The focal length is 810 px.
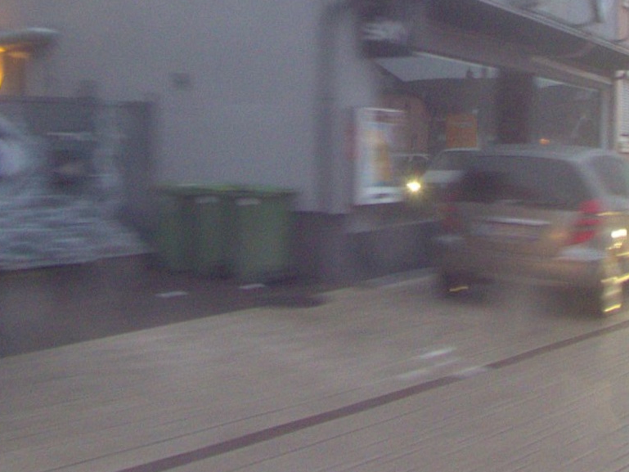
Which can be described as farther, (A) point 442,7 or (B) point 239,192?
(A) point 442,7

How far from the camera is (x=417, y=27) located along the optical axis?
10013 mm

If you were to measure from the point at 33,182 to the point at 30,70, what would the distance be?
11.5ft

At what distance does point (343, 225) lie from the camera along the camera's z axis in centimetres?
908

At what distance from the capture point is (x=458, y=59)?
11193 mm

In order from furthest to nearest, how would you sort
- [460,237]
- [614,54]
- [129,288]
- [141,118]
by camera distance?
[614,54], [141,118], [129,288], [460,237]

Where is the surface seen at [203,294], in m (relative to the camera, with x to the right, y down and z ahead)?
(-1.13, 0.56, 8.27)

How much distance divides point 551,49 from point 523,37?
2.30 ft

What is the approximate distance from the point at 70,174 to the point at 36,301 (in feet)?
7.48

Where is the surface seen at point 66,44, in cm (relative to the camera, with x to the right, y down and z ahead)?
(-368, -272, 1176)

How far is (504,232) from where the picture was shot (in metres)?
7.88

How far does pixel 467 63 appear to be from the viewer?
12.5 metres

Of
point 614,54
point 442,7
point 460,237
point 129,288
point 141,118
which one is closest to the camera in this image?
point 460,237

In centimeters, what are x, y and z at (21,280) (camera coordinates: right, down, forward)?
(-331, 47, 916)

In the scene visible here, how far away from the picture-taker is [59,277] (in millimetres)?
9258

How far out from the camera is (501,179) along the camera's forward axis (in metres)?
9.46

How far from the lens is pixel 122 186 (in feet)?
34.6

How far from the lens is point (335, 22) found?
885 centimetres

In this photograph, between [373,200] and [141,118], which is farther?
[141,118]

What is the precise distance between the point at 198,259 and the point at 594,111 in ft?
32.4

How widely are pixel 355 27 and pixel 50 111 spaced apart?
12.5 ft

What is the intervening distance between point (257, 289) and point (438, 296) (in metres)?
1.88
